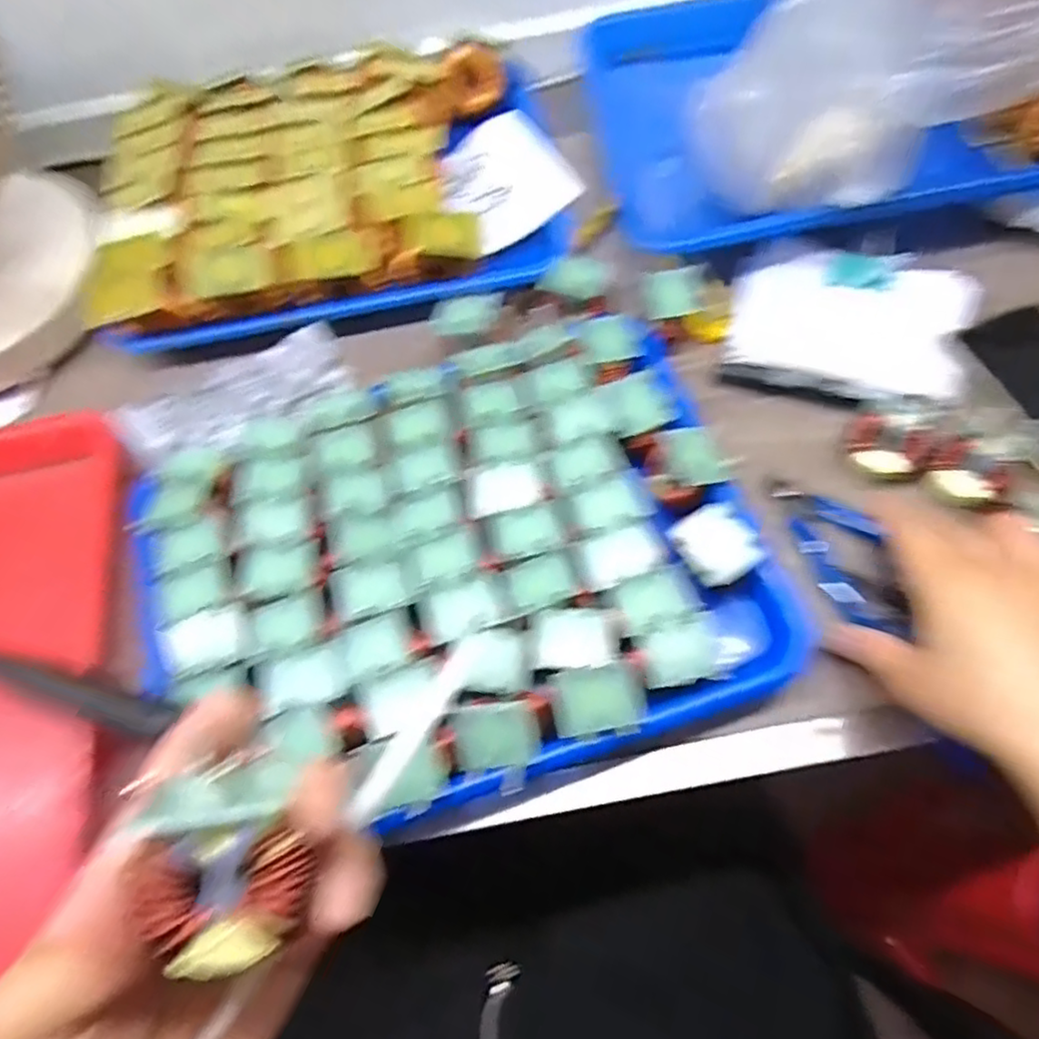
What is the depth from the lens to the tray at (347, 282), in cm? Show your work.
Edges: (96, 308), (563, 212)
Real size parallel to the image plane ≈ 35.4 cm
Size in pixels = √((563 - 96)² + (308 - 212)²) = 477 px
Focal length ≈ 670 px
Depth = focal length · real size / size in pixels = 670 · 35.4 / 477 = 49.7 cm
